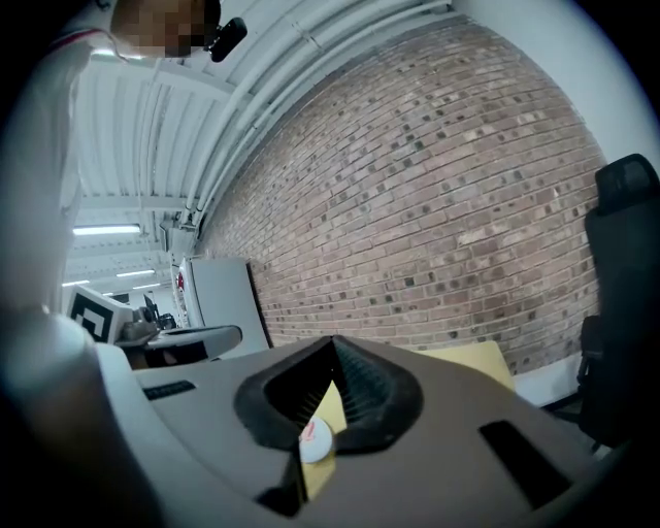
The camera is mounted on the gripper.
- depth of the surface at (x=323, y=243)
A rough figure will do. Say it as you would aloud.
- Thirty-seven inches
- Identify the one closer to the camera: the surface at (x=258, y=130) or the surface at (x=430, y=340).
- The surface at (x=430, y=340)
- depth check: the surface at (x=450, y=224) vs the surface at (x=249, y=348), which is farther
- The surface at (x=249, y=348)
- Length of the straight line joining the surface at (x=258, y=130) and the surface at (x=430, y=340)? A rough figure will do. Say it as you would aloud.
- Eighty-three inches
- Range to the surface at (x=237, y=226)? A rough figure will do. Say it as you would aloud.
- Sixty-three inches
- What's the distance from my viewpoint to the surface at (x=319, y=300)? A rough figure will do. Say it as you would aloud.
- Thirty-nine inches
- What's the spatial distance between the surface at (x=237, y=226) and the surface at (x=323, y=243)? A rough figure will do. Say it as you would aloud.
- Forty-nine inches
